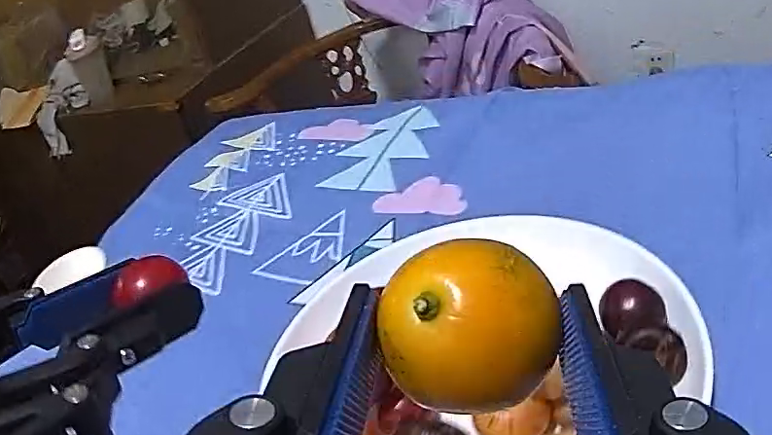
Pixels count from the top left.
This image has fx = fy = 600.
Input: For the large orange, is its width over 1.6 centimetres? Answer yes or no.
Output: Yes
Input: how far away is the large orange from the camera in this shot
[cm]
Output: 10.6 centimetres
